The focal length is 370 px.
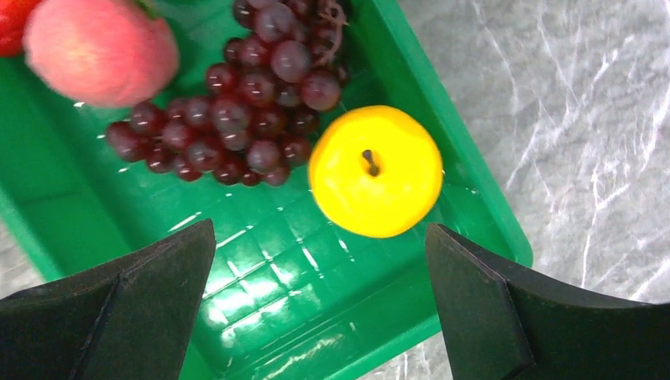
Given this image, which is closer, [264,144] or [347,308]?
[264,144]

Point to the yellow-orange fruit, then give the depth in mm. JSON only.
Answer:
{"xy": [375, 171], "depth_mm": 195}

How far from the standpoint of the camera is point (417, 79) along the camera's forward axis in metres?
0.195

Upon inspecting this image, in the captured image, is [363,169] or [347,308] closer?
[363,169]

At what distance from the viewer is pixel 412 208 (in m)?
0.197

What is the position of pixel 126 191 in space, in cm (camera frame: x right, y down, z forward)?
(-14.8, 0.1, 25.7)

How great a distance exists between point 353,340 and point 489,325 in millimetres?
160

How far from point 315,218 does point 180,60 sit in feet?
0.473

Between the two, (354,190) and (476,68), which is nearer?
(354,190)

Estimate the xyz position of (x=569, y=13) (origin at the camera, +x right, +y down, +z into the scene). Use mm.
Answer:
(166, -125, 254)

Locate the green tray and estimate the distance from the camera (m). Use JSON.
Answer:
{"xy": [249, 313], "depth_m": 0.270}

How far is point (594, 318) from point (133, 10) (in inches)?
8.97

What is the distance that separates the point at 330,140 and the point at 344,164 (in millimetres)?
16

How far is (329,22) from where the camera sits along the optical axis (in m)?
0.203

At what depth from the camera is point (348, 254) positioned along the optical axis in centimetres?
26.8

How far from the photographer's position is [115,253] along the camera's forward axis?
0.806ft

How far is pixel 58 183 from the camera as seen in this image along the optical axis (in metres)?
0.231

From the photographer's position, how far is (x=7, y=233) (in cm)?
26.0

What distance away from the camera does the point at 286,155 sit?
0.720 feet
